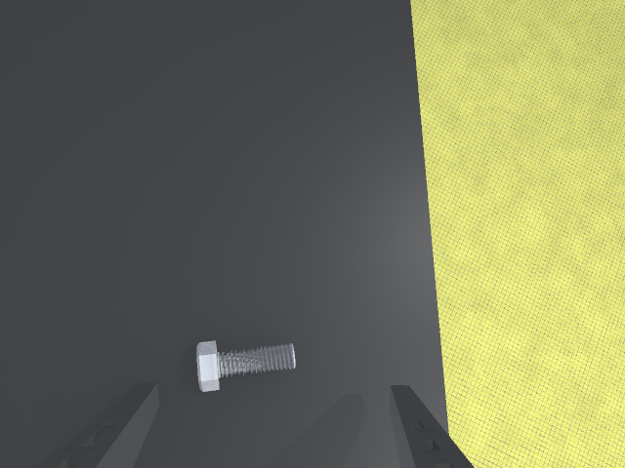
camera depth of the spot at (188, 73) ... 0.13 m
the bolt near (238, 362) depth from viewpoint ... 0.11 m
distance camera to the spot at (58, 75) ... 0.13 m
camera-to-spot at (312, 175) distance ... 0.13 m
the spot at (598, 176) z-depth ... 1.17 m
